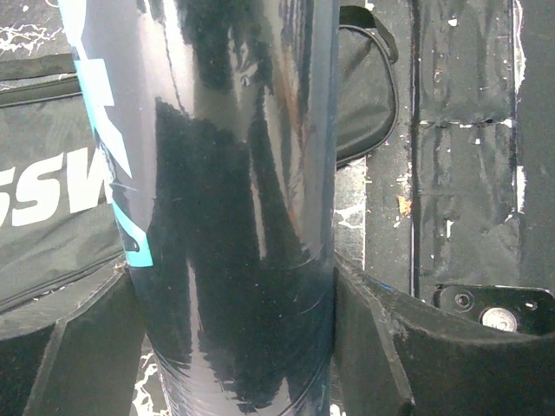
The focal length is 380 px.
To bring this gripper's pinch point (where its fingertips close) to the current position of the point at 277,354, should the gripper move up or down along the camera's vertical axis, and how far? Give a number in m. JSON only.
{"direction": "down", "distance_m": 0.020}

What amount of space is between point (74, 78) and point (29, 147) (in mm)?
68

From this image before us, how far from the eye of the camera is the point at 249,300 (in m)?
0.091

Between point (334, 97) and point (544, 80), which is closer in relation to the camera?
point (334, 97)

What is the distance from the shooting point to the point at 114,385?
0.344 feet

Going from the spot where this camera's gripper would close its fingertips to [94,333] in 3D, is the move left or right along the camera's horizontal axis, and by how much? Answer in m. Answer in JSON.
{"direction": "left", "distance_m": 0.030}

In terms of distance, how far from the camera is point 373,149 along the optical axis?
26.0cm

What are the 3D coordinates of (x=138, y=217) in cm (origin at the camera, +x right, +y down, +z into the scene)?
(-3.1, 0.2, 8.2)

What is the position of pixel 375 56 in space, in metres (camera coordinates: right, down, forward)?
(0.065, -0.101, 0.258)

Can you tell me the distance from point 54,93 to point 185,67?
29.0cm

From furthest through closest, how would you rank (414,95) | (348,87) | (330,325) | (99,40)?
(414,95)
(348,87)
(330,325)
(99,40)

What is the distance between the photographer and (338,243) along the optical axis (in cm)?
26.8

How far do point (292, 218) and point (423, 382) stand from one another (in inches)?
1.62

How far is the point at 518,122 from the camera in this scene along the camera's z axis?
270 mm

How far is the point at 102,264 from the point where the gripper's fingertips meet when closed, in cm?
17.3

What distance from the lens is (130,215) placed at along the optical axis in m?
0.083

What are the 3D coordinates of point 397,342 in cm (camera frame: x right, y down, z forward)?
(2.6, 2.9, 8.4)

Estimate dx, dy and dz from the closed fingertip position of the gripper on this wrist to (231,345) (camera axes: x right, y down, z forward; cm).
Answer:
(0.4, 1.6, -5.3)

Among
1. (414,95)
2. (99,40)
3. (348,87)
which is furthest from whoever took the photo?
(414,95)

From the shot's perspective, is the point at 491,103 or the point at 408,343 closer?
the point at 408,343

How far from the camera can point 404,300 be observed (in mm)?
96

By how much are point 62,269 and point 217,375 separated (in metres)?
0.227

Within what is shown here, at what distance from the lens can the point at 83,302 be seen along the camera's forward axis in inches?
3.41

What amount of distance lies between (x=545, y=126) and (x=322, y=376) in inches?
9.70

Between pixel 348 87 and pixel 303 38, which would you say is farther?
pixel 348 87

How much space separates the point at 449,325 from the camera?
0.257 ft

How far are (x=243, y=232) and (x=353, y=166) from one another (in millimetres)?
204
